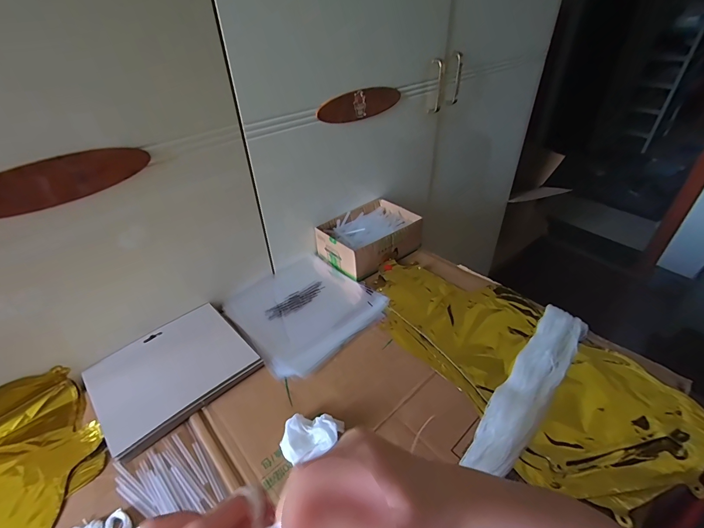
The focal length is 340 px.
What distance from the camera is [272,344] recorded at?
20.94 inches

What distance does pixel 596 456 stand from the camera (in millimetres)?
402

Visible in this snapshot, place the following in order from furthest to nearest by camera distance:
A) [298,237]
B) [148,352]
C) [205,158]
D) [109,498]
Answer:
1. [298,237]
2. [205,158]
3. [148,352]
4. [109,498]

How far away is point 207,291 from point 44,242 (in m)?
0.261

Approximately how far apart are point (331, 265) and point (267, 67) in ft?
2.220

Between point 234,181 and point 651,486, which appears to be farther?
point 234,181

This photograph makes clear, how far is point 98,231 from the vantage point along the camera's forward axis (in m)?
0.607

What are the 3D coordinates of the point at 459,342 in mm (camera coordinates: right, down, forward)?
(162, 118, 520)

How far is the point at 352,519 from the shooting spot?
0.168m

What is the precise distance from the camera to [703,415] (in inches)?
17.47

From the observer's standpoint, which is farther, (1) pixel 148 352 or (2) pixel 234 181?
(2) pixel 234 181

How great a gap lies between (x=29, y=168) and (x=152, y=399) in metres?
0.307

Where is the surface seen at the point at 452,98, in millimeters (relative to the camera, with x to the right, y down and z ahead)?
(230, -378, 789)

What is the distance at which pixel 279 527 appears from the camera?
16.9 centimetres

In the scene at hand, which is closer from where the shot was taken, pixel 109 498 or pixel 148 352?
pixel 109 498

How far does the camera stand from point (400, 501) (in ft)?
0.578

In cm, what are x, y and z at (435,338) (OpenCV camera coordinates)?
(12.9, 11.6, 53.4)

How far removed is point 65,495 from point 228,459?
17.5 cm

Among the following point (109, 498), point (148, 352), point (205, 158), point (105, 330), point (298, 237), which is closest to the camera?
point (109, 498)

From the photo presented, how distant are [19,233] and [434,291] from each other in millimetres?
675

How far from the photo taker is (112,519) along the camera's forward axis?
355 mm

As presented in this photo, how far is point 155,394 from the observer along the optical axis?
46.5 cm

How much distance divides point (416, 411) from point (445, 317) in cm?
18.2
